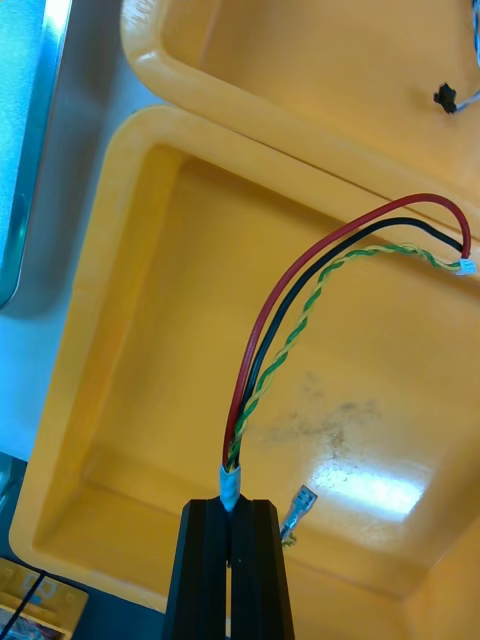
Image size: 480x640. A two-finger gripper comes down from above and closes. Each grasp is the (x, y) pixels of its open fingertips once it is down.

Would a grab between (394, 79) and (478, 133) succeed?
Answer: Yes

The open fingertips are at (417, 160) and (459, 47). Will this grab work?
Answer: No

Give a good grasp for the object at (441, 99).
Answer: [[419, 114], [458, 87]]

